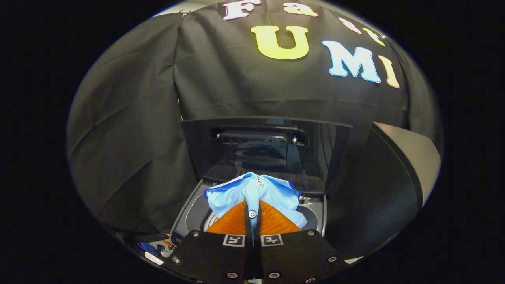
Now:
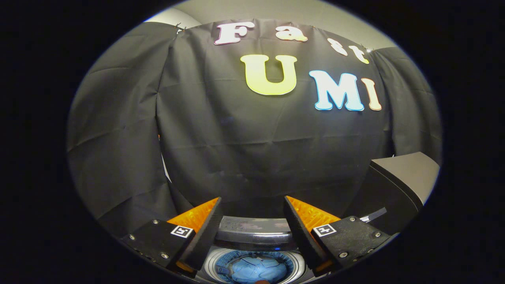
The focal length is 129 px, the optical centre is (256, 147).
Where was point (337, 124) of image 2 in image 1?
[352, 90]
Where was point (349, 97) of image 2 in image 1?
[365, 68]
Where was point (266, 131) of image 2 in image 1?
[279, 91]
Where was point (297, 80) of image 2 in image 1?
[310, 47]
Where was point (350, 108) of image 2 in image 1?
[366, 78]
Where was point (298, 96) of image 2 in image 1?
[311, 61]
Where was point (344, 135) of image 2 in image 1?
[358, 103]
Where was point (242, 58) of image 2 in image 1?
[252, 29]
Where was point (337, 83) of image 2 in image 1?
[351, 53]
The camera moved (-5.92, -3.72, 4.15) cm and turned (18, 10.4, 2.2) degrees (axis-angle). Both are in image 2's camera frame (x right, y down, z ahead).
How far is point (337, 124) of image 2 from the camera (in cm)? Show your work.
In image 1: (352, 90)
Lens distortion: too large to triangulate
Depth by eye ≈ 64.4 cm
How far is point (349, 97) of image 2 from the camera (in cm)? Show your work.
In image 1: (365, 68)
Lens distortion: too large to triangulate
Depth by eye ≈ 58.8 cm
